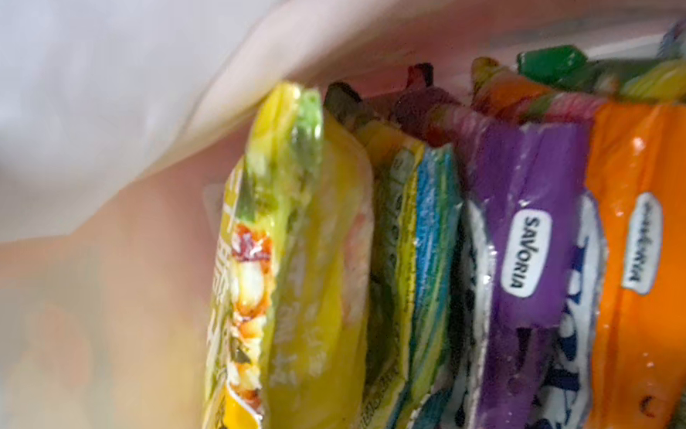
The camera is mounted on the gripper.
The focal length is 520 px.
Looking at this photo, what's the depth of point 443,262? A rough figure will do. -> around 6 inches
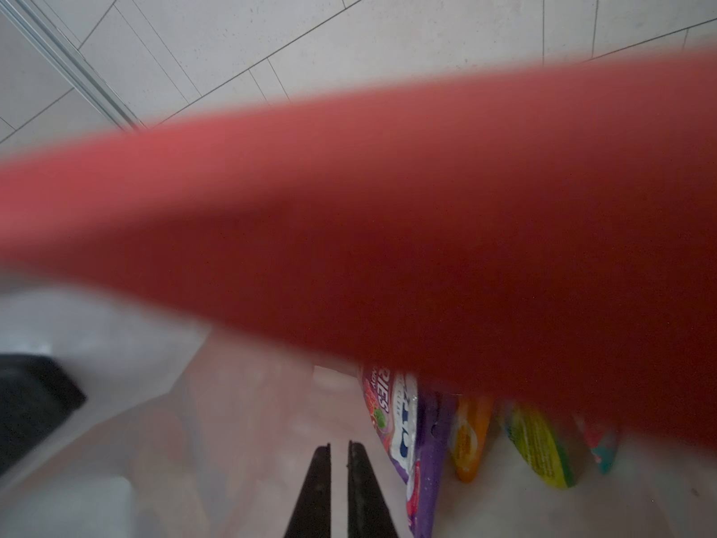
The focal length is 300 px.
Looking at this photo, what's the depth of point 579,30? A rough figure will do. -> around 12 inches
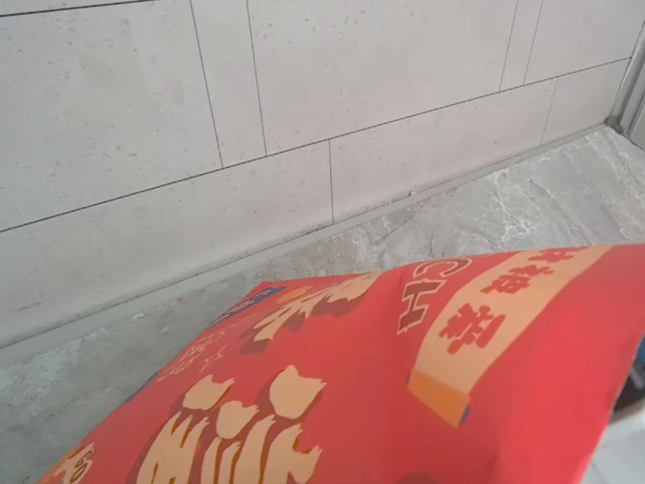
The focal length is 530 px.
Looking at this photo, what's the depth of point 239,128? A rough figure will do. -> around 18 inches
